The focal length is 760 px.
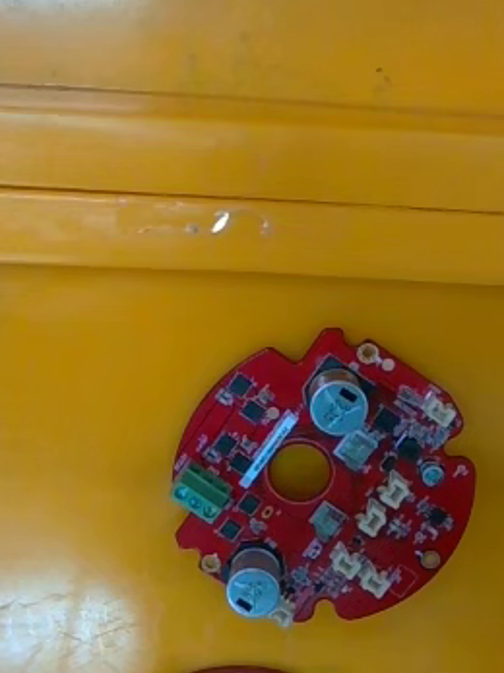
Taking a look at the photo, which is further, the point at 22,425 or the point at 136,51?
the point at 22,425

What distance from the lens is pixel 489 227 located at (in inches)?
6.27

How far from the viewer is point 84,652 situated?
0.844 ft

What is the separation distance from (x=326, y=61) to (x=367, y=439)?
109 mm

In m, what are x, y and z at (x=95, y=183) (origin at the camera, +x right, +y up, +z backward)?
(-0.031, 0.030, -0.151)

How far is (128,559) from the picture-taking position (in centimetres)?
24.8

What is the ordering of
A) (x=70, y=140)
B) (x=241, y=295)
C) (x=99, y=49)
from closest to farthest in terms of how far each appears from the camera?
(x=70, y=140), (x=99, y=49), (x=241, y=295)

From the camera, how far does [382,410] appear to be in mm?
229

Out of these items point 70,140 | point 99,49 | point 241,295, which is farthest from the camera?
point 241,295

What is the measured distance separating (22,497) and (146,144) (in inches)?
5.36

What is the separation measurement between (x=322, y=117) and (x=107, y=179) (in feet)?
0.261

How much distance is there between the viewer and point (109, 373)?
229mm

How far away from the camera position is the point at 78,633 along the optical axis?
0.255 m

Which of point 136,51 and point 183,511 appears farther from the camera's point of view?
point 183,511

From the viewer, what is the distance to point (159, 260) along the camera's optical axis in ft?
0.514

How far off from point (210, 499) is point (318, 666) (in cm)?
8.7

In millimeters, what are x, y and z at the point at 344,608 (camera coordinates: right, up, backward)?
(29, -87, -243)

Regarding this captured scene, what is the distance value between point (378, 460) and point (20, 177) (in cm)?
13.8

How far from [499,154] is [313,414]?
9.0 centimetres

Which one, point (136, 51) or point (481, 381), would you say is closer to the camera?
point (136, 51)

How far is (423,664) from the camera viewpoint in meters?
0.270

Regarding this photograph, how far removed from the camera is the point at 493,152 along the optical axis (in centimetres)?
15.5

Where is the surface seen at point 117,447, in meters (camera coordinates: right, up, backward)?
(-0.042, -0.035, -0.236)
